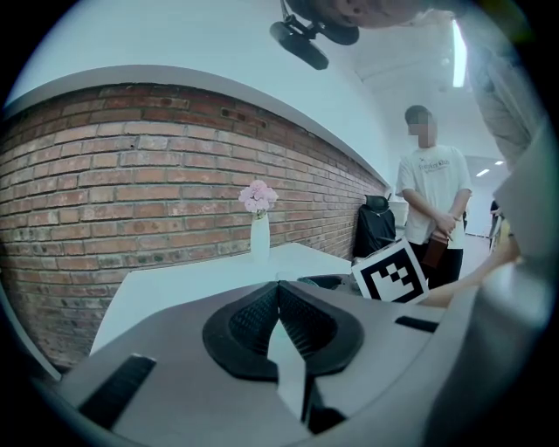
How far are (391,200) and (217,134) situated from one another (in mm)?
3109

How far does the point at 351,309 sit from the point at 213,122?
651mm

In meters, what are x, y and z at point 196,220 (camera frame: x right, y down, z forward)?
(-0.305, 0.002, 0.450)

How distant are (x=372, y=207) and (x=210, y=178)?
60.58 inches

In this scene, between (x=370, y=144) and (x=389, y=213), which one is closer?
(x=370, y=144)

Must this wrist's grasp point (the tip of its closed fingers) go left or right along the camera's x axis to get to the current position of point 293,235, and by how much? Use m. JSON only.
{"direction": "right", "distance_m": 0.084}

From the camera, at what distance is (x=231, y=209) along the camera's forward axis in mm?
527

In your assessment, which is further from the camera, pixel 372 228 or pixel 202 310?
pixel 372 228

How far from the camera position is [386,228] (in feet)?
4.133

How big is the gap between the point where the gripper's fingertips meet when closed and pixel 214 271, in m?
0.407

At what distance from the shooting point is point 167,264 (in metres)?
0.391

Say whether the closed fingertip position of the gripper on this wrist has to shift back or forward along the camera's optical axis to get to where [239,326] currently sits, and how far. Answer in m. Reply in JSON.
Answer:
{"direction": "back", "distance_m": 0.047}

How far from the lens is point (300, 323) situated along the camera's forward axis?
0.255 ft

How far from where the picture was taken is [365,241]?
121.7 cm

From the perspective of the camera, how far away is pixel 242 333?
6.3 cm

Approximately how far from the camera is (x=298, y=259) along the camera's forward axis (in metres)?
0.546

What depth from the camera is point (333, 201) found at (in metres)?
0.998

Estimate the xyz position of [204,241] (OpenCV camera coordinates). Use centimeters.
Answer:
(-28.8, 8.5, 47.4)

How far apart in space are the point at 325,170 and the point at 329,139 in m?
0.221

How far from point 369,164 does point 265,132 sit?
1170 millimetres

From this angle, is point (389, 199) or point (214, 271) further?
point (389, 199)

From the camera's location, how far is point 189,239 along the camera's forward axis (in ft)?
1.441

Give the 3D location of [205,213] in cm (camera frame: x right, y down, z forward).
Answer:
(-27.8, -2.5, 46.7)

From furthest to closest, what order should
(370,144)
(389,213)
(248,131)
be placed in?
(389,213) → (370,144) → (248,131)

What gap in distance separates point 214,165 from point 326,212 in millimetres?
793

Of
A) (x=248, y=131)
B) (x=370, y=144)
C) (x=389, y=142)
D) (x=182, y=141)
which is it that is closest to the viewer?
(x=182, y=141)

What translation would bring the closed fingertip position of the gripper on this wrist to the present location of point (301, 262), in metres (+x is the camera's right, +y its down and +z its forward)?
(0.089, 0.122, 0.414)
